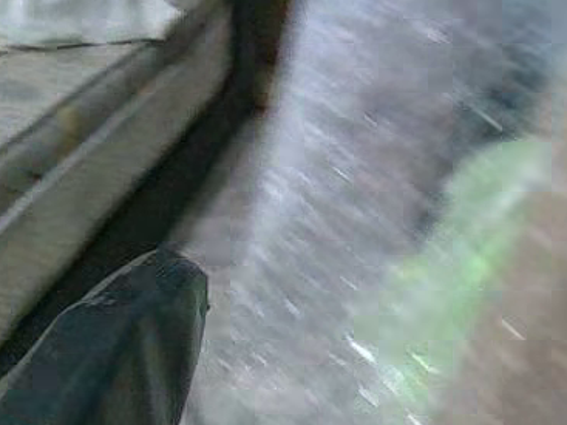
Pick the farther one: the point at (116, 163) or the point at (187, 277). point at (116, 163)
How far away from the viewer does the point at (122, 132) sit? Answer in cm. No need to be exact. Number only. 97
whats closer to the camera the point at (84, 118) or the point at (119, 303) point at (119, 303)
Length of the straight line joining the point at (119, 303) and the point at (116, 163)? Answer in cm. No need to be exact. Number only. 92
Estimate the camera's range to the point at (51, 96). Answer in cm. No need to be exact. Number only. 88
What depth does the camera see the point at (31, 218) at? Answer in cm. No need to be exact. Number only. 80
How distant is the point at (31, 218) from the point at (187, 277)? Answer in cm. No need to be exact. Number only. 77
